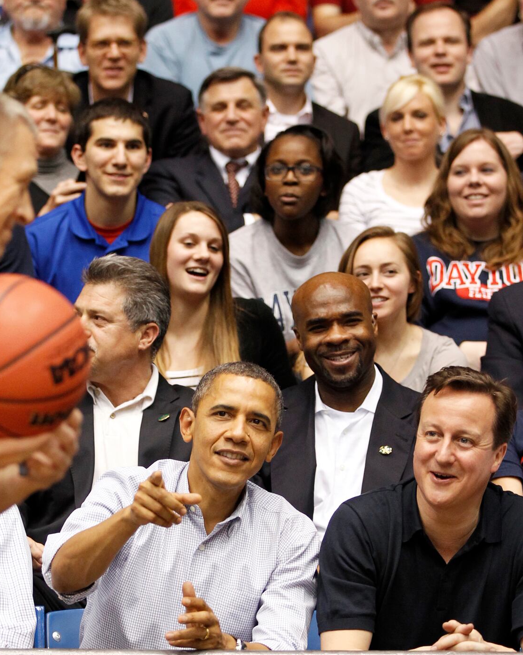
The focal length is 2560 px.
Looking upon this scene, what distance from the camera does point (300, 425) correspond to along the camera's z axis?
9063mm

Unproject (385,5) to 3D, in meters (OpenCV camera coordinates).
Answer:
(0.72, -1.87, 14.89)

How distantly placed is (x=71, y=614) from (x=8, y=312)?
3505 millimetres

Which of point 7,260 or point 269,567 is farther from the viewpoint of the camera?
point 7,260

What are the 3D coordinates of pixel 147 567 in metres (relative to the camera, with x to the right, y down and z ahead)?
(-0.33, 0.69, 7.30)

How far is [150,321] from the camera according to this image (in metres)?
9.03

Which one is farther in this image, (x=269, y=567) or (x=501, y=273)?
(x=501, y=273)

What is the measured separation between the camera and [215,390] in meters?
7.64

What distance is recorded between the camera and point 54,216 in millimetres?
11492

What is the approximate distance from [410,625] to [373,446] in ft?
5.17

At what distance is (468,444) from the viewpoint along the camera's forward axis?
290 inches

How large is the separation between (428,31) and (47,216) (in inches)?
122

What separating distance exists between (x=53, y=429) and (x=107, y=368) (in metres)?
4.48

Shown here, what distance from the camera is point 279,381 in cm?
1036

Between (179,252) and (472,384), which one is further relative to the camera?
(179,252)

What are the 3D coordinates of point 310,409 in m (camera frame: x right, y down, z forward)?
(0.18, 0.29, 9.17)

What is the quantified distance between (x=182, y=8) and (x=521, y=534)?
9.37 meters

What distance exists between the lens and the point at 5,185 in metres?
4.55

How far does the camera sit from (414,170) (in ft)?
40.8

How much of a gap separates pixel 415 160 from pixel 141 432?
3970mm

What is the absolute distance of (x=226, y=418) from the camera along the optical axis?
7485 mm
